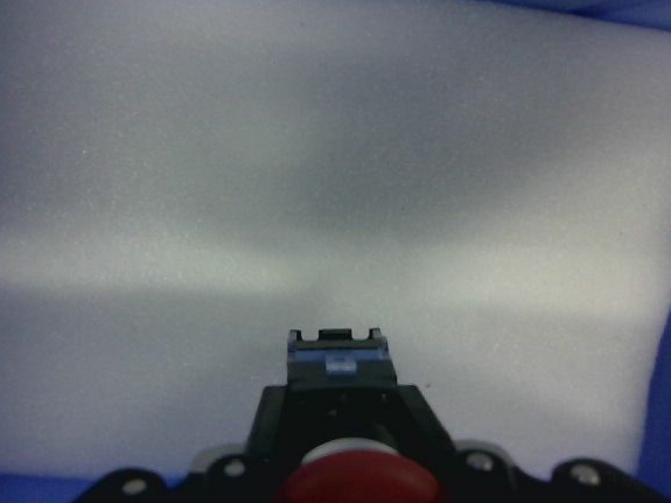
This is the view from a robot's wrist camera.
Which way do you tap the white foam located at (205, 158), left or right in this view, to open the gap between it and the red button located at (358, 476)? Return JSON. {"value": "left"}
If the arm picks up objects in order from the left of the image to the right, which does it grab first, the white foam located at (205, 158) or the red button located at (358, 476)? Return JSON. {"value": "the white foam"}
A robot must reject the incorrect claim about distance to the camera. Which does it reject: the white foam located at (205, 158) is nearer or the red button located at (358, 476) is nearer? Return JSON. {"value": "the white foam is nearer"}
